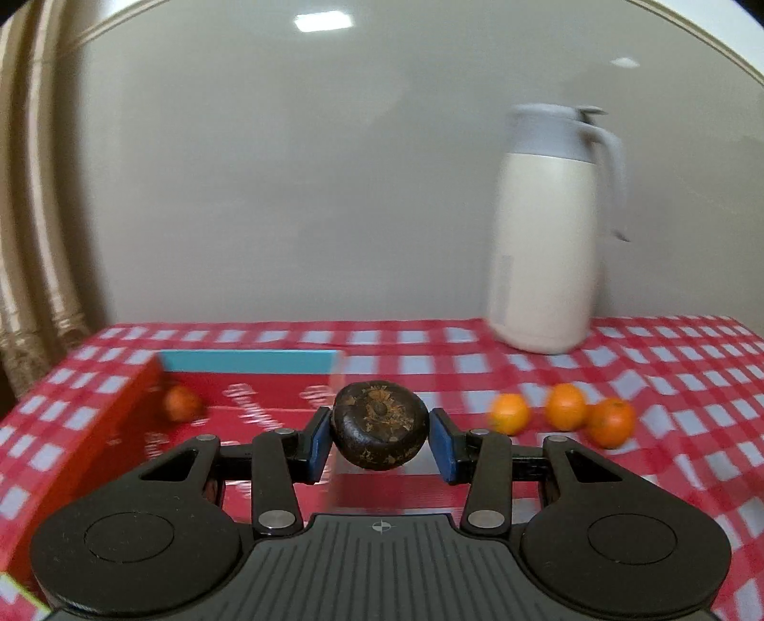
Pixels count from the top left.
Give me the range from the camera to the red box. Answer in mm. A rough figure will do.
205 millimeters
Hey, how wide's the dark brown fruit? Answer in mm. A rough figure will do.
36 millimeters
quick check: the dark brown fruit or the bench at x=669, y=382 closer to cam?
the dark brown fruit
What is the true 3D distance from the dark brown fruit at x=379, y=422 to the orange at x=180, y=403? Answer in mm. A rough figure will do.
216 millimeters
